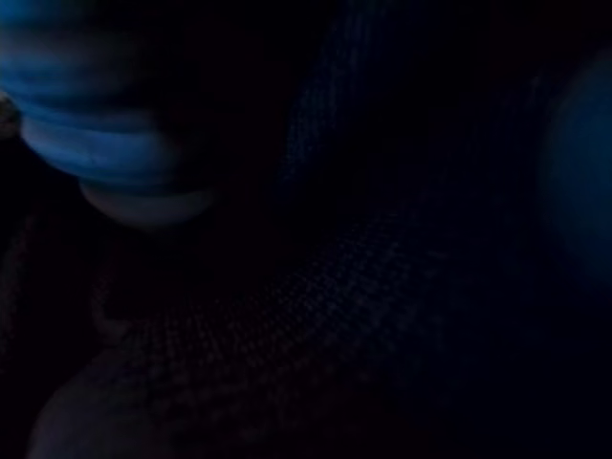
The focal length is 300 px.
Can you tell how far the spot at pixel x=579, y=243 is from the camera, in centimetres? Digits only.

3.4

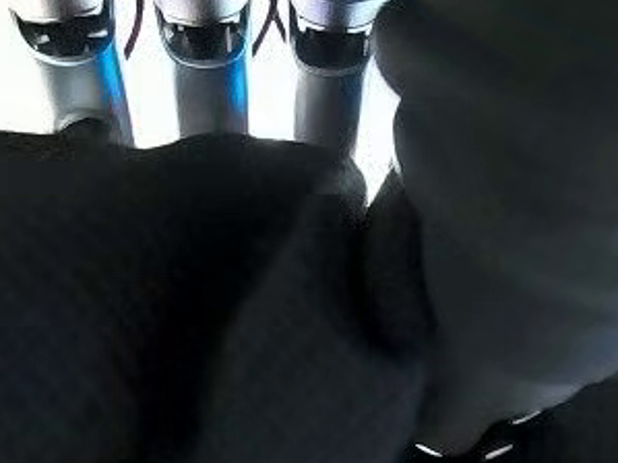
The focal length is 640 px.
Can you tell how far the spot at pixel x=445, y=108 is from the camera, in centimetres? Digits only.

5.6

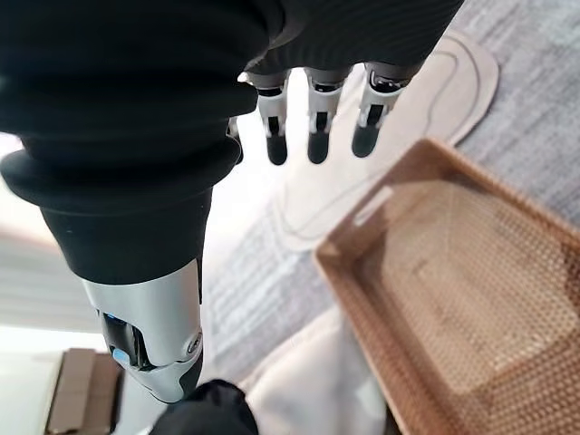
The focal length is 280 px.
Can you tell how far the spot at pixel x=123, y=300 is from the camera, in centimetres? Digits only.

6.7

